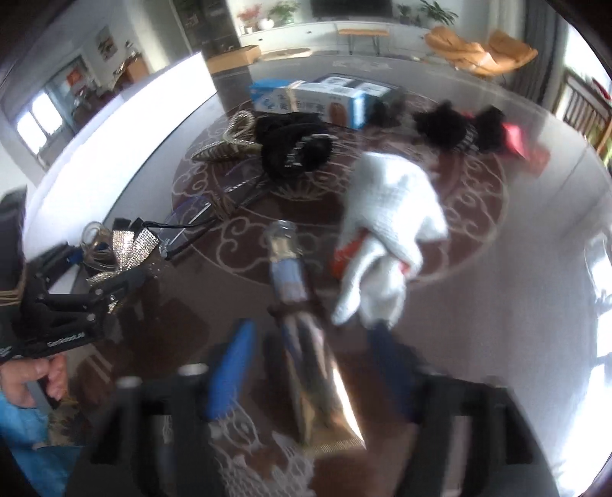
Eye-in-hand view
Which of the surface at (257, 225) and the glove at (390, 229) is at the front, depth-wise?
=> The glove at (390, 229) is nearer the lens.
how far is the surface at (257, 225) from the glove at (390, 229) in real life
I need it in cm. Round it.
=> That's roughly 10 cm.
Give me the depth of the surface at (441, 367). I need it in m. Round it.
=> Estimated at 0.11 m.
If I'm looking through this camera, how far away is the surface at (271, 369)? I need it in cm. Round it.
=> I'd estimate 12 cm.
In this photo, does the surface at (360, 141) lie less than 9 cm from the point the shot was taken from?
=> No.
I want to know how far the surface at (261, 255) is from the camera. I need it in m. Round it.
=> Around 0.16 m.
